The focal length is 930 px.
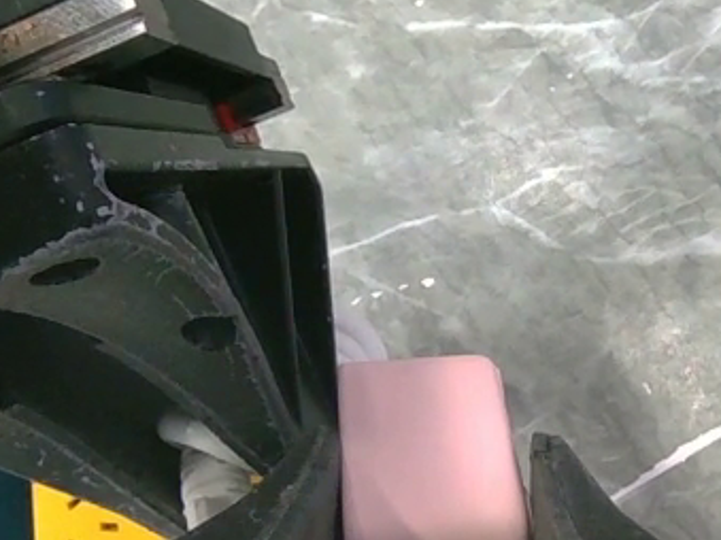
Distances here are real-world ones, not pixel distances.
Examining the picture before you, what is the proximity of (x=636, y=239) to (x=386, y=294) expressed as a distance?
9.4 centimetres

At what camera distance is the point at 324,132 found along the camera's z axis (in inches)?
14.70

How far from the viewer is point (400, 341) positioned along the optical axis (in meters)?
0.339

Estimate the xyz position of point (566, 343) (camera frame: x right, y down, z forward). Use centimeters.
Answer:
(7.1, 2.5, 31.1)

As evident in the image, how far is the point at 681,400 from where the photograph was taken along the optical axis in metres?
0.290

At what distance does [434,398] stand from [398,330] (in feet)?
0.641

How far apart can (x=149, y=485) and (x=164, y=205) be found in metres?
0.072

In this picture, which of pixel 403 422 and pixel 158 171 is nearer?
pixel 158 171

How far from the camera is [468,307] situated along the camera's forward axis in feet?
1.083

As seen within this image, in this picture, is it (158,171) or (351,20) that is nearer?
(158,171)

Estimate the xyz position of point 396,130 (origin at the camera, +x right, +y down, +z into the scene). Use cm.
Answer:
(1.5, -5.3, 35.9)

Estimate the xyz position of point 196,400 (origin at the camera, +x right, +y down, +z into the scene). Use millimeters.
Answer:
(-26, 21, 152)

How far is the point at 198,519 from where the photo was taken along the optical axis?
17.2cm

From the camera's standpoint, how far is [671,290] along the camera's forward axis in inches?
11.79

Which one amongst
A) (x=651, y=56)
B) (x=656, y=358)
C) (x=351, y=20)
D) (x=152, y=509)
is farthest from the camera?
(x=351, y=20)

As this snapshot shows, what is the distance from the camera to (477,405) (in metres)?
0.142

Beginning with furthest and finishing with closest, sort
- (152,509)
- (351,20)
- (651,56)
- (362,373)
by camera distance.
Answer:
(351,20), (651,56), (152,509), (362,373)

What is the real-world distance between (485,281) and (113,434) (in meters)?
0.185

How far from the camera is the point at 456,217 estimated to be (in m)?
0.340

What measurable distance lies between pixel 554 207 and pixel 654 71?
0.059m

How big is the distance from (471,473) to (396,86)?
252 mm

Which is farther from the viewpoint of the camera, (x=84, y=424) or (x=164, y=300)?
(x=84, y=424)

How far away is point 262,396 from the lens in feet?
0.505
